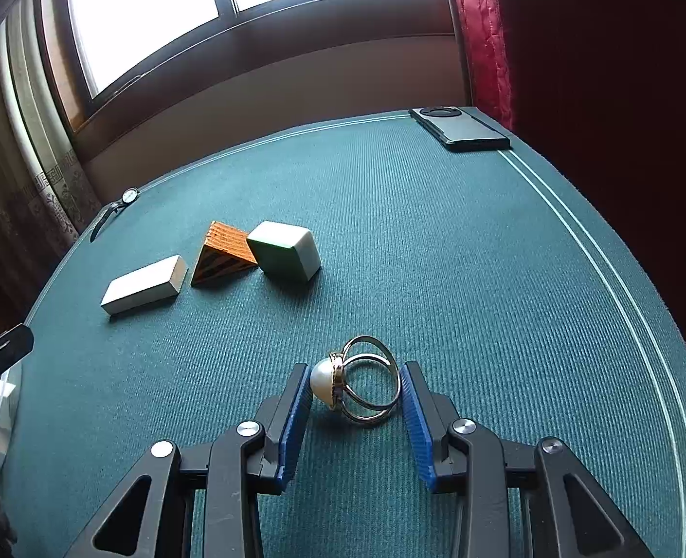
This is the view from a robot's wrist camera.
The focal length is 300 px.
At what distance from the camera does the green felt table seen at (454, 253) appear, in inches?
6.9

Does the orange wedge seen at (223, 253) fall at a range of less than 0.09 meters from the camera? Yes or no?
No.

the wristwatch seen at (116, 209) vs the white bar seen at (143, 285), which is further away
wristwatch

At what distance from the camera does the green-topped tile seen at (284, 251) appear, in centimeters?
16.7

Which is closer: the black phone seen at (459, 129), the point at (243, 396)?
point at (243, 396)

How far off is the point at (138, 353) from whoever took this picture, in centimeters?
17.2

